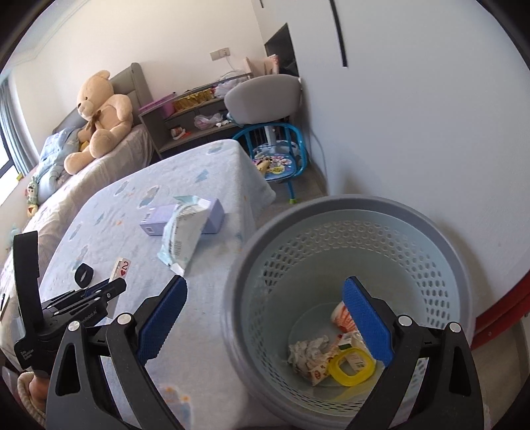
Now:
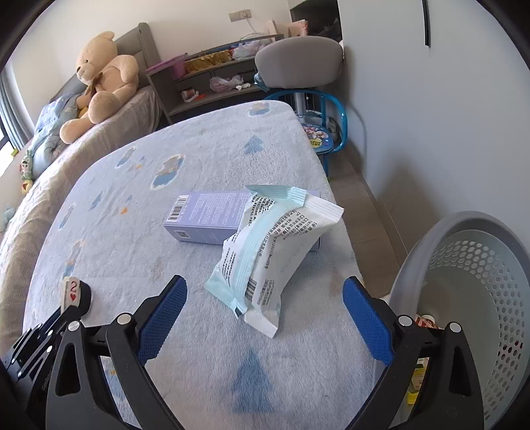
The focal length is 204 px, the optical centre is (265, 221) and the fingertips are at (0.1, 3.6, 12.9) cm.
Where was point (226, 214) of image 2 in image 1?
[169, 215]
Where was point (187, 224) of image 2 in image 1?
[151, 222]
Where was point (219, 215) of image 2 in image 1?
[166, 216]
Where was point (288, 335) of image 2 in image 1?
[191, 276]
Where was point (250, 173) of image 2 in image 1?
[194, 194]
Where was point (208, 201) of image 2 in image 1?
[163, 209]
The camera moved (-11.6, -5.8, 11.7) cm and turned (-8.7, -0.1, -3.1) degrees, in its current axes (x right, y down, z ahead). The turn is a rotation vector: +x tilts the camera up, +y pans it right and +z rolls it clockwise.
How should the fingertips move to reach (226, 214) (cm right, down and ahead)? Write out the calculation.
Match in image 1: (169, 215)
Lens distortion: too large to triangulate
Depth by eye ≈ 17.8 cm
Right of the camera = (x - centre x) · depth / focal length = (226 - 265) · 17.8 / 204 = -3.4 cm
Down from the camera = (y - centre y) · depth / focal length = (214 - 221) · 17.8 / 204 = -0.6 cm
From the fingertips = (right, down, depth) - fingertips = (-3.4, -0.6, 17.8) - (0.1, 3.6, 12.9) = (-3.5, -4.2, 4.9) cm
Would closing now pinch that exact spot? no
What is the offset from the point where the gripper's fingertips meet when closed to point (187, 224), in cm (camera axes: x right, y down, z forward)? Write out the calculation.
Match in image 1: (151, 222)
Lens distortion: too large to triangulate
Depth by eye ≈ 18.0 cm
Right of the camera ≈ -7.2 cm
Down from the camera ≈ 0.3 cm
From the fingertips = (right, down, depth) - fingertips = (-7.2, 0.3, 18.0) - (0.1, 3.6, 12.9) = (-7.3, -3.3, 5.1) cm
Would closing now pinch that exact spot? no
